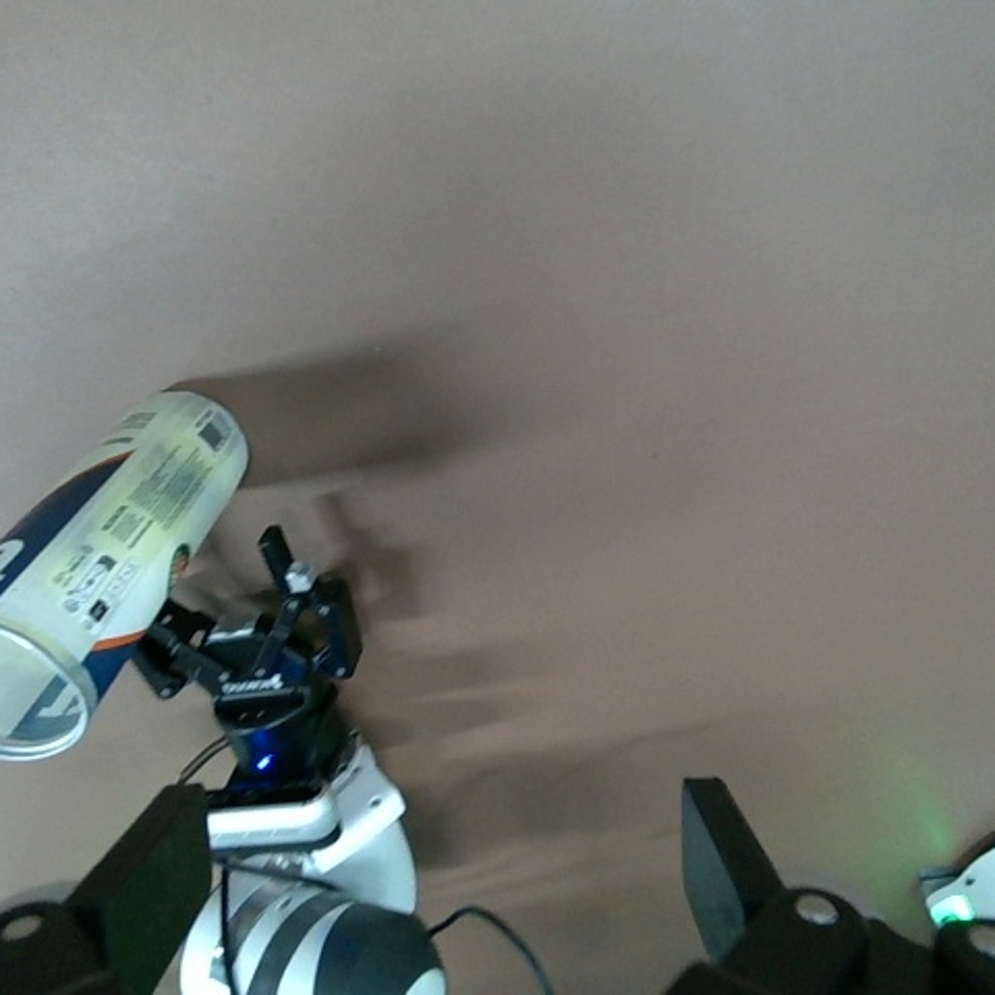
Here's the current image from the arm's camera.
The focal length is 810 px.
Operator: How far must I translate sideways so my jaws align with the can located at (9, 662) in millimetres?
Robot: 208 mm left
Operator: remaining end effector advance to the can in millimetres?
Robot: 193 mm
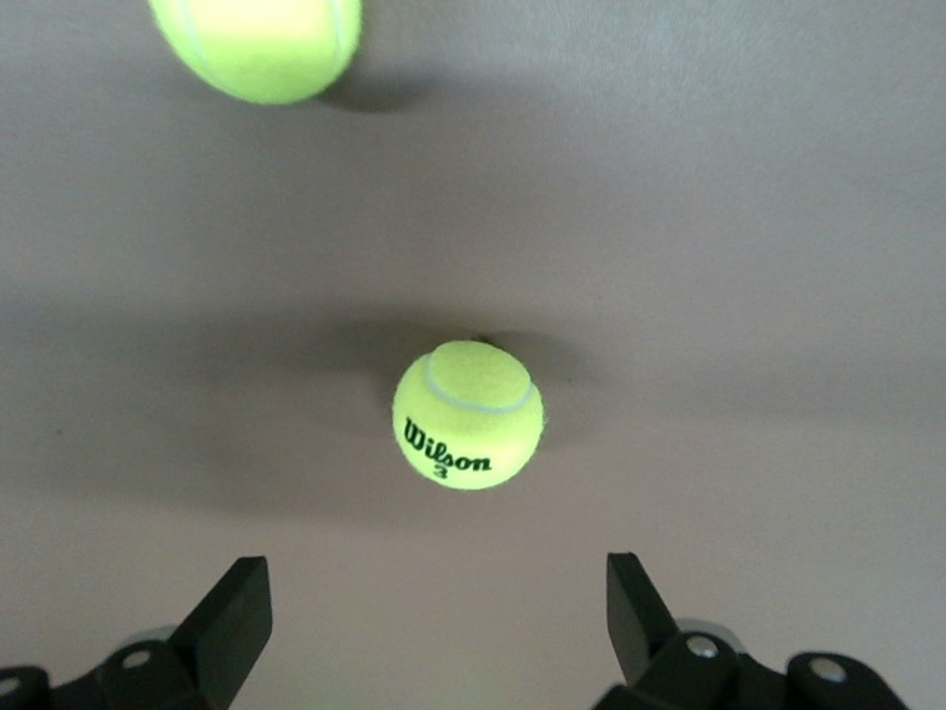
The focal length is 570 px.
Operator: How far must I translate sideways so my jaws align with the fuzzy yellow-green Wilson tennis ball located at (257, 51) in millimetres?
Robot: 58 mm left
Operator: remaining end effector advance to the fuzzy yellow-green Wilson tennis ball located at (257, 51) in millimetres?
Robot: 35 mm
